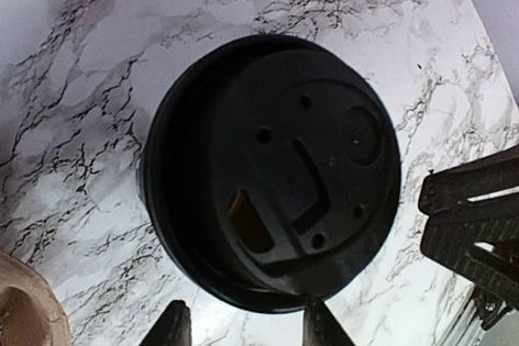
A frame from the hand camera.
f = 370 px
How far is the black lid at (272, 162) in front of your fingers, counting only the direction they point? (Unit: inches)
about 0.8in
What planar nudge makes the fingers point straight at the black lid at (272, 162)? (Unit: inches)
0.3in to the right, 1.5in up
